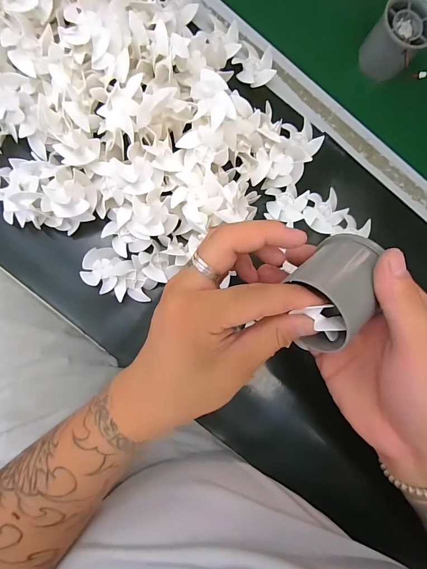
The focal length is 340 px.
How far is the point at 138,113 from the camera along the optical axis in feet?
0.870

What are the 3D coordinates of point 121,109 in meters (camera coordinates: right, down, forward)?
(-0.071, -0.136, 0.265)

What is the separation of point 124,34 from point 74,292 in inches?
8.77

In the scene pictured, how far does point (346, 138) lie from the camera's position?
0.351 meters

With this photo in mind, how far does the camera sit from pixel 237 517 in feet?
0.888

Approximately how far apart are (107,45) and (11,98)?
89 mm

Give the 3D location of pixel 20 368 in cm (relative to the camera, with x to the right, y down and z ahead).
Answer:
(-23.2, 10.1, 41.2)

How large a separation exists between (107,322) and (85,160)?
143mm

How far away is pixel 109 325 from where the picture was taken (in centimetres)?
31.9

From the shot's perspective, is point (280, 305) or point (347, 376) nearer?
point (280, 305)

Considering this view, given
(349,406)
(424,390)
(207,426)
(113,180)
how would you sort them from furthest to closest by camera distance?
(207,426) → (113,180) → (349,406) → (424,390)

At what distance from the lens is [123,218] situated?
0.962 feet

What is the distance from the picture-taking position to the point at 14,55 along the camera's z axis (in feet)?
0.897

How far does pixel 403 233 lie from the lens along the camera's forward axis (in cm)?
35.3

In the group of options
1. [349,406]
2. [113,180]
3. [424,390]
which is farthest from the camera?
[113,180]

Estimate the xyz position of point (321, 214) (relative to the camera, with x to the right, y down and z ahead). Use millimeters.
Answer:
(106, -68, 334)

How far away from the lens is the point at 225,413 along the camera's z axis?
0.340 m

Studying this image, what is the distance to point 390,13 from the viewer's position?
12.61 inches

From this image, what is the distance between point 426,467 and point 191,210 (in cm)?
24.0

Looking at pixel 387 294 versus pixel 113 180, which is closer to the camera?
pixel 387 294

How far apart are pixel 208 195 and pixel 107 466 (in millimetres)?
216

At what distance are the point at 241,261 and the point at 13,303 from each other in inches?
12.93

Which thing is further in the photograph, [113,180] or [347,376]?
[113,180]
